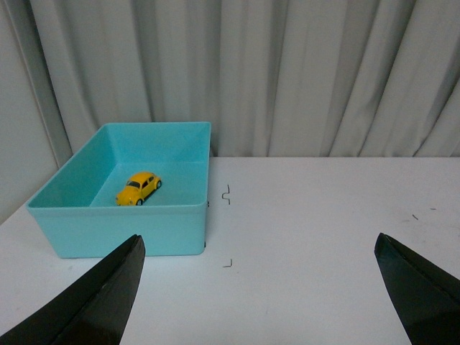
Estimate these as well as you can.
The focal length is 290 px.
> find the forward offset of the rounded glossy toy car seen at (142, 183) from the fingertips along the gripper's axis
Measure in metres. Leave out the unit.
0.361
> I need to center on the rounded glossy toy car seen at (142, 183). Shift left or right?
left
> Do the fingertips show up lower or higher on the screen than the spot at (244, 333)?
higher
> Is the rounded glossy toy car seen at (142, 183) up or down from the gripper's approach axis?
down
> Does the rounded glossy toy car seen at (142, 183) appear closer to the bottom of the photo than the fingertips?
no
